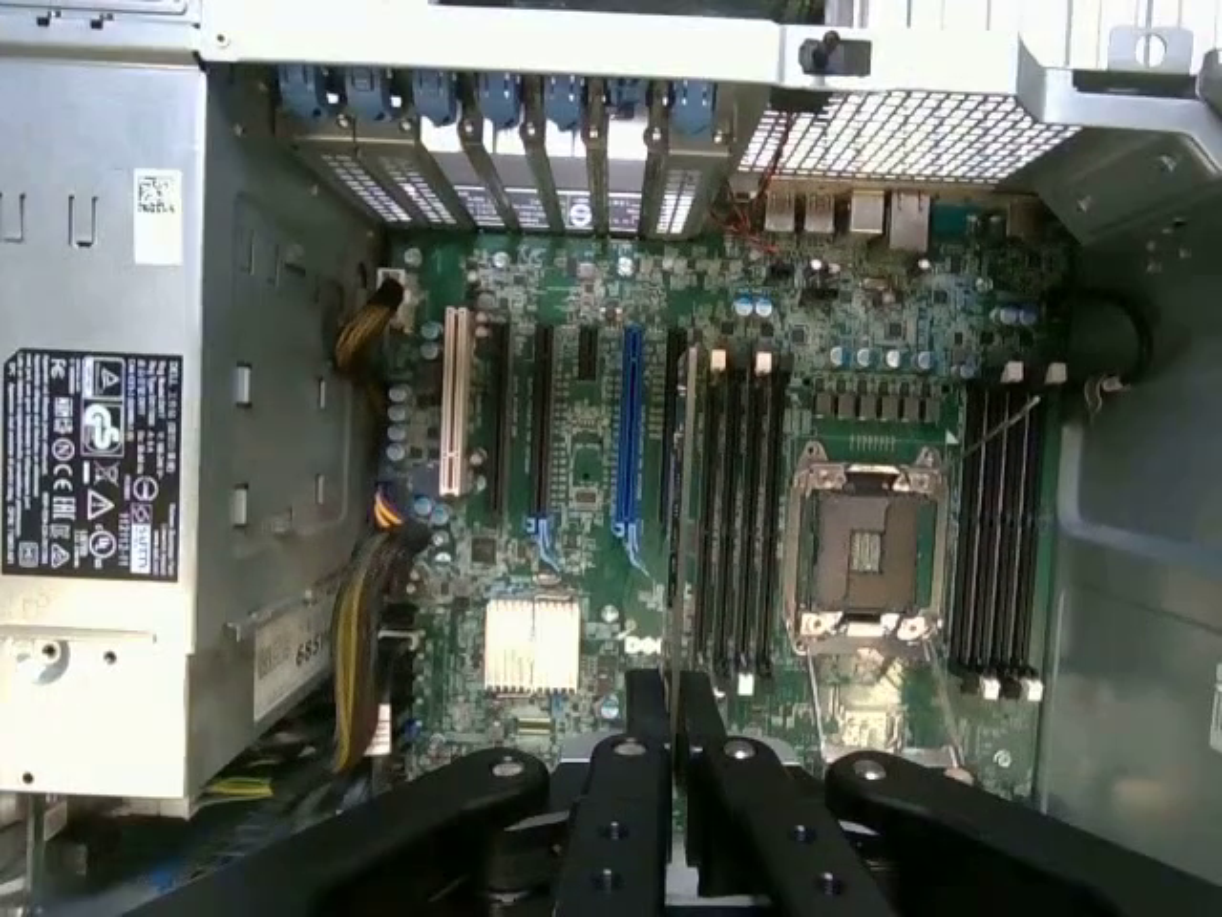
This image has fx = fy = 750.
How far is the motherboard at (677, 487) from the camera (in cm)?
35.7
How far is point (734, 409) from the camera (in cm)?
35.3
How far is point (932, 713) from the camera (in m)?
0.363
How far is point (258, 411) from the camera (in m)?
0.247
